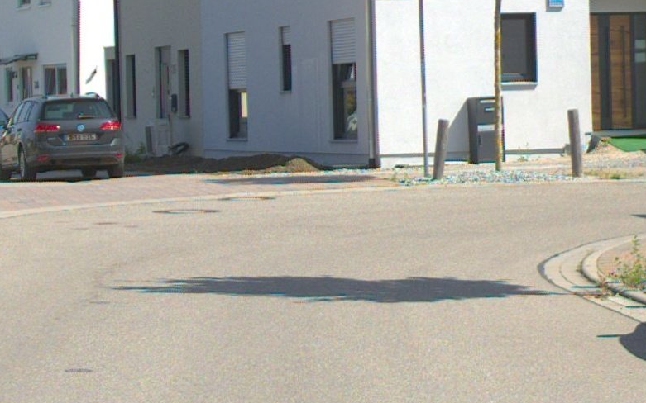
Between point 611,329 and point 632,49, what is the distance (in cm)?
3148

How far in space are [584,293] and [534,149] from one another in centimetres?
2655

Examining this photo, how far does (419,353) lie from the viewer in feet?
55.2

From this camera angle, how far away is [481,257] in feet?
85.2

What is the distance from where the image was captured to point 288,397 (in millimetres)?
14347

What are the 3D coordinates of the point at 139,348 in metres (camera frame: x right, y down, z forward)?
(-1.10, 0.87, 16.94)

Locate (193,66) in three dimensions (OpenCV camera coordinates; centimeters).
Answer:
(-279, -291, 6132)

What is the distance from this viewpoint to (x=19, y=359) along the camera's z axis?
16345 mm

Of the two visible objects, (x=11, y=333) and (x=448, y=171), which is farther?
(x=448, y=171)

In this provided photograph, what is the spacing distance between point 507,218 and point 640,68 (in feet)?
59.3

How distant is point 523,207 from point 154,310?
1469 centimetres

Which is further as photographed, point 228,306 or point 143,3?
point 143,3

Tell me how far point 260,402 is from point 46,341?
11.6 ft

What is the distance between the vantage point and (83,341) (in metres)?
17.4

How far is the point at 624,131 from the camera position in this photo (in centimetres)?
4979

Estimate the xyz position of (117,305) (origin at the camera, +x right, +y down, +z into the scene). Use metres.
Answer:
(-1.47, 0.74, 20.23)

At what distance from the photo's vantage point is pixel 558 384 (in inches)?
596

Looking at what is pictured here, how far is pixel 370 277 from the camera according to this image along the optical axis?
923 inches

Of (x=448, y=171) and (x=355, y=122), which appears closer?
(x=448, y=171)

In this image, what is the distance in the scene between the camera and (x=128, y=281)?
23001 mm

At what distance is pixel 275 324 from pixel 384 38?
30096mm

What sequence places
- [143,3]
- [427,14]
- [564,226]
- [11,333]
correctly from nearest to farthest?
[11,333] < [564,226] < [427,14] < [143,3]

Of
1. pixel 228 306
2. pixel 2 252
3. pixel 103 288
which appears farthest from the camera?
pixel 2 252
